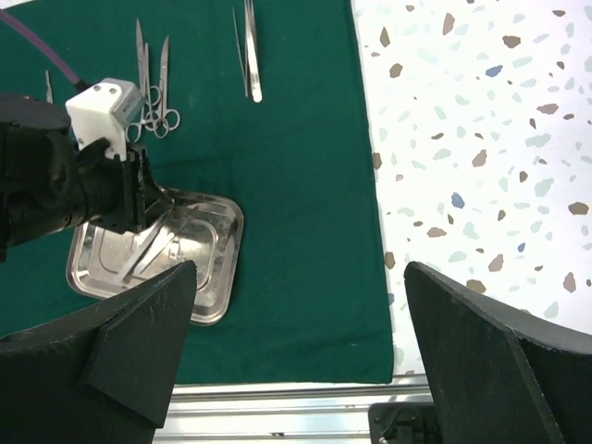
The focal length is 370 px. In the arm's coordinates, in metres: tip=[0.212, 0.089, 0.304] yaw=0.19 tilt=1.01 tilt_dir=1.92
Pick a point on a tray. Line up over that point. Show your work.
Tray: pixel (200, 231)
Going straight down, the gripper lands at: (361, 270)
Gap right in the picture ≈ -0.208 m
Gap up in the picture ≈ 0.049 m
Picture right, in the arm's axes = (cos(yaw), sin(yaw)) = (cos(0.19), sin(0.19)) = (0.982, 0.189)
Picture up, in the arm's axes = (-sin(yaw), cos(yaw)) = (-0.189, 0.982)
Move = gap right × picture right + gap up × picture up = -0.208 × (0.982, 0.189) + 0.049 × (-0.189, 0.982) = (-0.214, 0.009) m
Target = tip + move = (0.212, 0.089) + (-0.214, 0.009) = (-0.002, 0.098) m
Distance to move = √((-0.214)² + 0.009²) = 0.214 m
Already lined up (within 0.02 m)? 0.214 ≥ 0.02, so no
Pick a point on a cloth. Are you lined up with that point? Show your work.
Cloth: pixel (307, 318)
Going straight down, the gripper lands at: (361, 270)
Gap right in the picture ≈ -0.065 m
Gap up in the picture ≈ -0.058 m
Picture right, in the arm's axes = (cos(yaw), sin(yaw)) = (cos(0.19), sin(0.19)) = (0.982, 0.189)
Picture up, in the arm's axes = (-sin(yaw), cos(yaw)) = (-0.189, 0.982)
Move = gap right × picture right + gap up × picture up = -0.065 × (0.982, 0.189) + (-0.058) × (-0.189, 0.982) = (-0.053, -0.069) m
Target = tip + move = (0.212, 0.089) + (-0.053, -0.069) = (0.159, 0.020) m
Distance to move = √((-0.053)² + (-0.069)²) = 0.087 m
Lined up (within 0.02 m)? 0.087 ≥ 0.02, so no
